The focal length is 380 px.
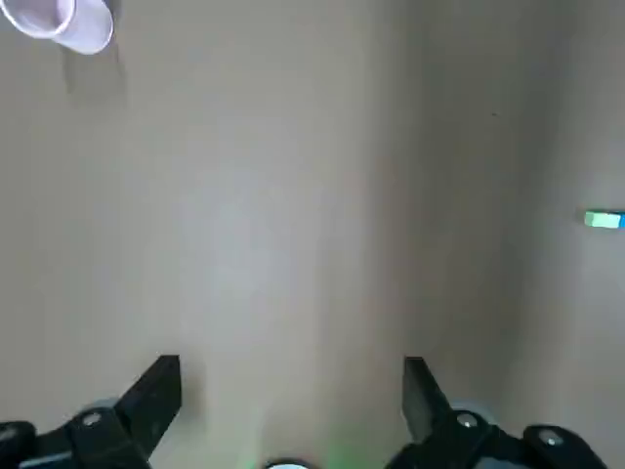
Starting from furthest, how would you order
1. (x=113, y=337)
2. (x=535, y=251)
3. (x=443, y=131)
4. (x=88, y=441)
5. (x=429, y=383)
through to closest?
(x=113, y=337) > (x=535, y=251) > (x=443, y=131) > (x=429, y=383) > (x=88, y=441)

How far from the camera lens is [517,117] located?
56.2 cm

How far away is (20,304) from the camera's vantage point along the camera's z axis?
0.648 meters

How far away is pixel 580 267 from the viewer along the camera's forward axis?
0.611 meters

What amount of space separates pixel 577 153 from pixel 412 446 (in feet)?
2.115

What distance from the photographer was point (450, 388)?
0.667 meters

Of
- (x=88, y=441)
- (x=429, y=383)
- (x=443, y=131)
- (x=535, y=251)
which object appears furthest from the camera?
(x=535, y=251)

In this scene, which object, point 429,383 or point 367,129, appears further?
point 367,129

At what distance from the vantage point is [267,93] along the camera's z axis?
1.842 ft

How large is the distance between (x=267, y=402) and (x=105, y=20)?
25.88 inches

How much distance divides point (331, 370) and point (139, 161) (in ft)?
1.544

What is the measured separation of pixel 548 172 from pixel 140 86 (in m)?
0.634

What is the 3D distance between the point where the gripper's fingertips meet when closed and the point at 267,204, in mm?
461

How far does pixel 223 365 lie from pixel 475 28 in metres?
0.666

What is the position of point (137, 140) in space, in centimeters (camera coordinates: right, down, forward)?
(-27.3, -15.4, 58.1)

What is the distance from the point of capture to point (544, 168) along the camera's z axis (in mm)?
577

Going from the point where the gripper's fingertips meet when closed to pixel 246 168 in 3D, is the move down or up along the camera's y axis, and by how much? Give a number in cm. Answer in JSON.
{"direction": "up", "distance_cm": 16.1}

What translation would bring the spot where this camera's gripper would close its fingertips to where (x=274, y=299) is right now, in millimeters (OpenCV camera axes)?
(-57, 49, 480)

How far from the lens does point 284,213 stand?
60.2 centimetres

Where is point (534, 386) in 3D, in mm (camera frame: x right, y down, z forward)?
(389, 259, 662)

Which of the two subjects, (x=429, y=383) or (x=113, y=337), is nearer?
(x=429, y=383)

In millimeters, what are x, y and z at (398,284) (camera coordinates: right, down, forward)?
(140, 74, 625)

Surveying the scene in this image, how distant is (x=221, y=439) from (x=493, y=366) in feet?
1.677

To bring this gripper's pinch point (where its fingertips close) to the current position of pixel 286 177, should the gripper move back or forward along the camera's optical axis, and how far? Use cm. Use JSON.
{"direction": "forward", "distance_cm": 43.3}

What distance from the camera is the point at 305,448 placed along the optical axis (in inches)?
27.69

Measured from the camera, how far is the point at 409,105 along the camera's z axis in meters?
0.561

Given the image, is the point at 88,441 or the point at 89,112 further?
the point at 89,112
